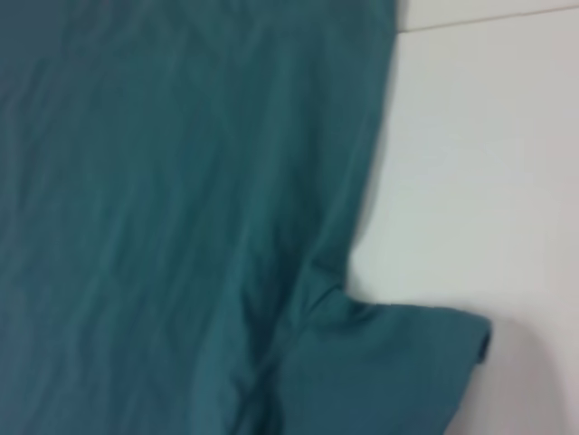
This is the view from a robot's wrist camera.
- Quick one: depth of point (496, 366)? Give it in cm.
- 23.3 cm
- Quick one: depth of point (434, 124)? Give it in cm.
- 29.6 cm
- Quick one: depth of point (18, 296)? Give it in cm.
- 34.2 cm
- Quick one: depth of point (247, 371)? Give it in cm.
- 26.2 cm
